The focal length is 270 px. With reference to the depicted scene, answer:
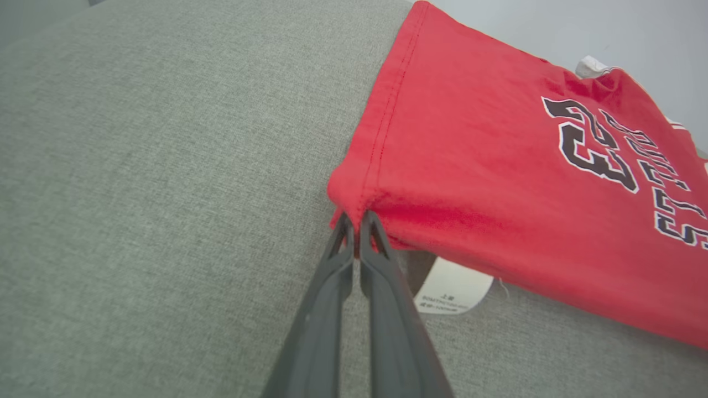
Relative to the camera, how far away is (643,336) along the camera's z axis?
0.439ft

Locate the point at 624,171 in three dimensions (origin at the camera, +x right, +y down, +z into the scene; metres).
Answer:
(0.189, -0.013, 0.177)

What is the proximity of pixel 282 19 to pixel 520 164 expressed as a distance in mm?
200

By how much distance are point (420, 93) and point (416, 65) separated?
1.29 inches

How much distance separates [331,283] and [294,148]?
87mm

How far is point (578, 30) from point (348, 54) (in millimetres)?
510

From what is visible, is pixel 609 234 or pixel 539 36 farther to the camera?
pixel 539 36

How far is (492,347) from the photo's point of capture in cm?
11.6

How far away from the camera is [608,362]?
0.404 ft

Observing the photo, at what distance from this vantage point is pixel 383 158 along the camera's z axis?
12.8 cm

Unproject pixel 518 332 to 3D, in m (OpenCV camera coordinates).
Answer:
(0.077, 0.065, 0.121)

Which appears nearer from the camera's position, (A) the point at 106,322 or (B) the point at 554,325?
(A) the point at 106,322

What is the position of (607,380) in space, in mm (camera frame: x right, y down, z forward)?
(122, 90, 119)

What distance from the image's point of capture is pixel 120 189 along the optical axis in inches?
4.54

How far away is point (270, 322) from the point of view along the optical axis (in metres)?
0.106

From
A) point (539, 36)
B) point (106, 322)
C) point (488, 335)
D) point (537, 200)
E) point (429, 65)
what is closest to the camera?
point (106, 322)

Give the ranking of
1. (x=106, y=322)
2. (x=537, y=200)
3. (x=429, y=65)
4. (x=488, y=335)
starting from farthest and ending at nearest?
(x=429, y=65) > (x=537, y=200) > (x=488, y=335) > (x=106, y=322)

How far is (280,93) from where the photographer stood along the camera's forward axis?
15.8 centimetres

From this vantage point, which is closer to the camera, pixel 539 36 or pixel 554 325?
pixel 554 325

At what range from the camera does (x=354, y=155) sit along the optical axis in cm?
13.2

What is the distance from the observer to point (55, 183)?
112 mm

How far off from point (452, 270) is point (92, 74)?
210 mm

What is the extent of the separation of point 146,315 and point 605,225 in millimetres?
225
